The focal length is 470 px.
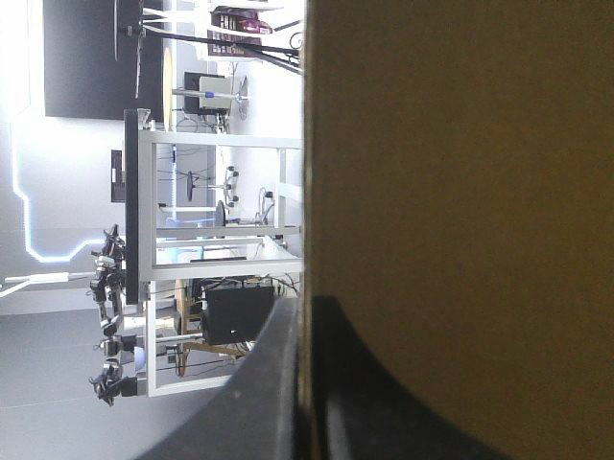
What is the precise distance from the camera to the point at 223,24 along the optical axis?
94.26 inches

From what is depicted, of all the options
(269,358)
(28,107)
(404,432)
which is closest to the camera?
(404,432)

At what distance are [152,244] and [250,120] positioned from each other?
102.04 inches

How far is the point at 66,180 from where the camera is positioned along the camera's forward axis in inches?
177.12

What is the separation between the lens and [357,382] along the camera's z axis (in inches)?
3.08

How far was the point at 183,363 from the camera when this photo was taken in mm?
3336

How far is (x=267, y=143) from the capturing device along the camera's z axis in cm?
205.4

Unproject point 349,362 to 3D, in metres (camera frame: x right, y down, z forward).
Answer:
(0.008, 0.028, 0.085)

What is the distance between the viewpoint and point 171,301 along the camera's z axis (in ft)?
12.565

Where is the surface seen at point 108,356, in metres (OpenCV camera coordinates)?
(-1.074, 0.831, 2.646)

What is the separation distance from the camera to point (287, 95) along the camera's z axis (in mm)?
3352

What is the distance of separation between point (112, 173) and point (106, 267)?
2.409m

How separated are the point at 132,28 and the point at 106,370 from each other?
1818 millimetres

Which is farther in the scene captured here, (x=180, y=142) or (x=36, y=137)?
(x=36, y=137)

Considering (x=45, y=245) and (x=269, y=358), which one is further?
(x=45, y=245)

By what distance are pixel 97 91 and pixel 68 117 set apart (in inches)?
13.92

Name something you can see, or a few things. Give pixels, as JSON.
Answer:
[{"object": "box", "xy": [460, 192]}]

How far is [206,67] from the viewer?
494.5cm
